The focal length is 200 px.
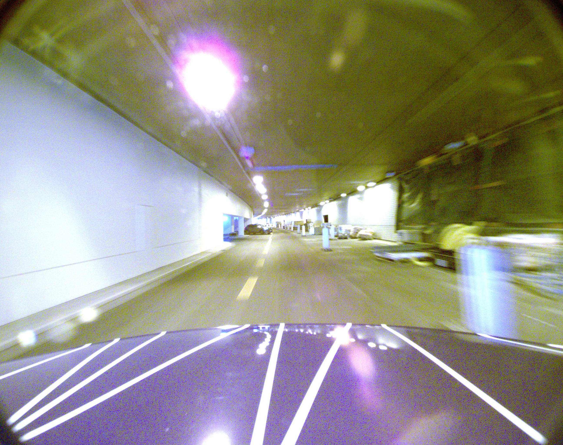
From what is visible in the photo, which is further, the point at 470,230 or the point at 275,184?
the point at 275,184

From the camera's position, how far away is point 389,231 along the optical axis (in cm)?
1348

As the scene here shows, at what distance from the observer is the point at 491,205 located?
7.01 m

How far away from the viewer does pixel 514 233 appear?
6.35 m

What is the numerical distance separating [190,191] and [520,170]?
39.6ft

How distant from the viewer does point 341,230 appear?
65.4ft

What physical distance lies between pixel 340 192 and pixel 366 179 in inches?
238

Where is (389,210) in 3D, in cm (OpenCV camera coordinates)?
(735, -97, 1362)

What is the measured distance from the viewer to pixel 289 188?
51.9ft

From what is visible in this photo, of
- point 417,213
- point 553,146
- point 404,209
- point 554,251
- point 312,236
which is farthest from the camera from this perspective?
point 312,236

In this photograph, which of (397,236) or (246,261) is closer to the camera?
(246,261)

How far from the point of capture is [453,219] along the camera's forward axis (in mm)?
8640

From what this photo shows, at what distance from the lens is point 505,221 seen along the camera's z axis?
21.6 feet

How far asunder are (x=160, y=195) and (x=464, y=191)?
38.5 ft

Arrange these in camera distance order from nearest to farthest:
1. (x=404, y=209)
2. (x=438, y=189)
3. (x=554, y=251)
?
(x=554, y=251) → (x=438, y=189) → (x=404, y=209)

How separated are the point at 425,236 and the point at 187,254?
38.4 ft

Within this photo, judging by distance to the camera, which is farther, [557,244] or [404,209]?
[404,209]

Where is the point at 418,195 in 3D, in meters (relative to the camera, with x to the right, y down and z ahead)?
(7.36, -1.59, 10.67)

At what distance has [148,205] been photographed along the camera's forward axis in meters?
6.27

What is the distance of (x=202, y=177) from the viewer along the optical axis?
10623 millimetres

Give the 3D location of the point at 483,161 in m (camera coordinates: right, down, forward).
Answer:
(7.31, -2.29, 7.18)

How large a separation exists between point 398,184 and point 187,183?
12081mm

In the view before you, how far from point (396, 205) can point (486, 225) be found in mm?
5778
